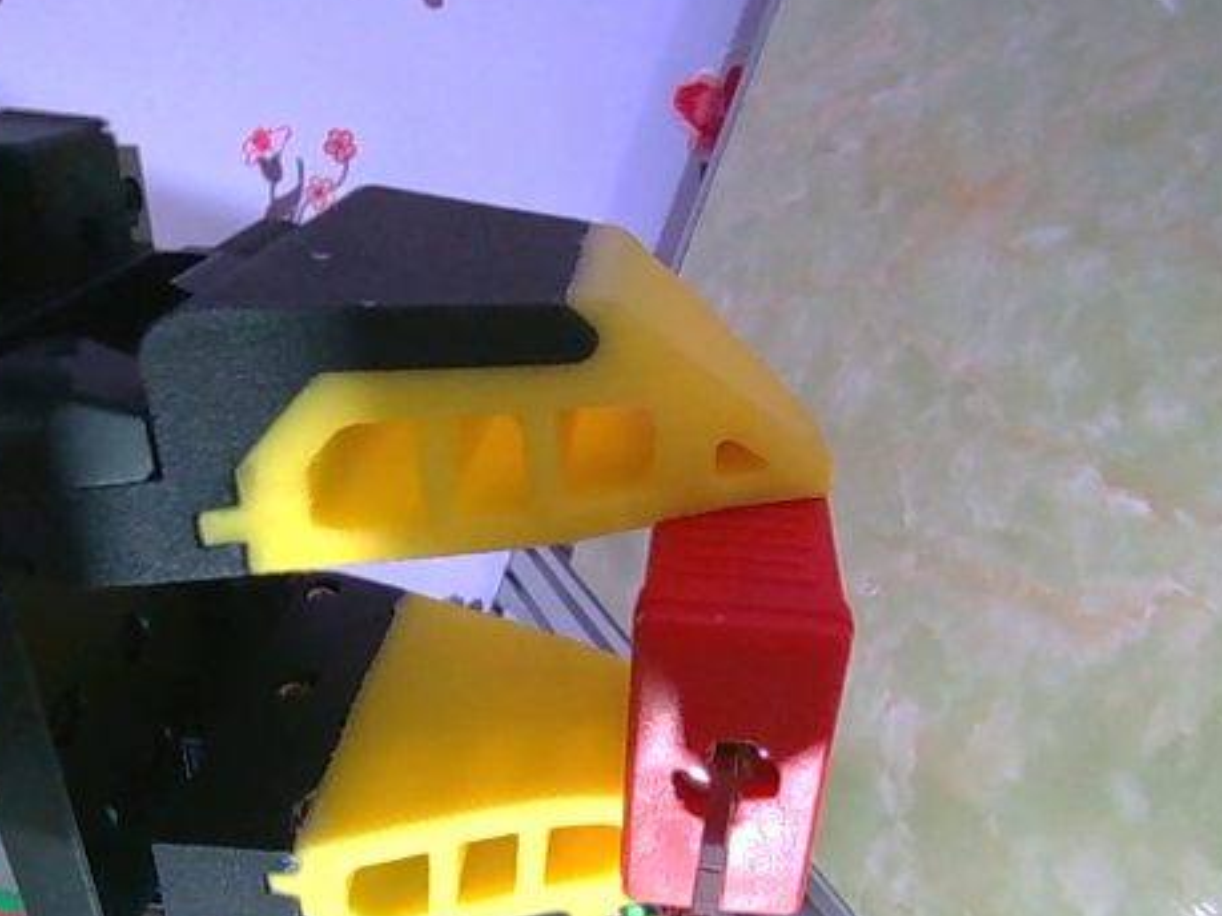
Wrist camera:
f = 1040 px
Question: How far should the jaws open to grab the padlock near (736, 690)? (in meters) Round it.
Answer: The padlock near (736, 690) measures 0.02 meters across.

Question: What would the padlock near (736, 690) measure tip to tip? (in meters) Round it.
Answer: The length of the padlock near (736, 690) is about 0.04 meters.

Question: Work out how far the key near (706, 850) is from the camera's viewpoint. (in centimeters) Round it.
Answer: The range from the camera to the key near (706, 850) is 10 centimeters.

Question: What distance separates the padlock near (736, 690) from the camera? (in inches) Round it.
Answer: Relative to the camera, the padlock near (736, 690) sits at a depth of 4 inches.

